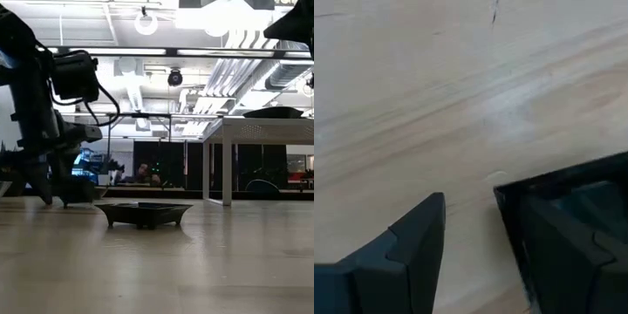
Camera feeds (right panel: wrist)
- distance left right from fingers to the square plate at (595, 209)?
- Right: 1.7 inches
